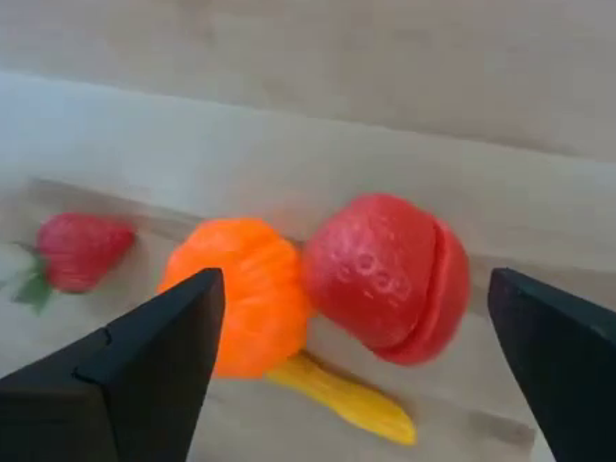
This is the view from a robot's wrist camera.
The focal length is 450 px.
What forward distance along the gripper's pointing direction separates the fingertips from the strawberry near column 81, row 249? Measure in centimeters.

6.0 centimeters

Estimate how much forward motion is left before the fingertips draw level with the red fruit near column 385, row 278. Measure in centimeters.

0.7 centimeters

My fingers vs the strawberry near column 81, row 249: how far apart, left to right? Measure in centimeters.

left: 10.5 centimeters

